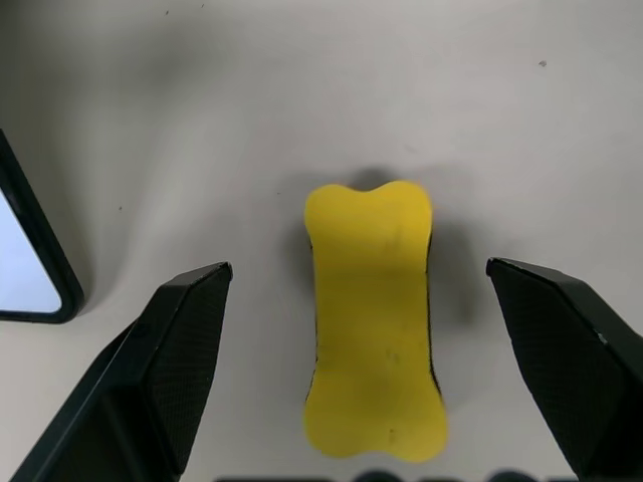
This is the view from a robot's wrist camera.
d(the eraser at (374, 316), the surface at (129, 346)) - 5.9 cm
Distance (the surface at (80, 217), the surface at (323, 302)) - 8.7 cm
the surface at (203, 102) to the surface at (182, 207) straight line - 3.4 cm
real distance the surface at (346, 319) to the surface at (157, 135) - 8.3 cm
range to the eraser at (374, 316) - 10.2 cm
the surface at (346, 319) z-depth - 10.3 cm
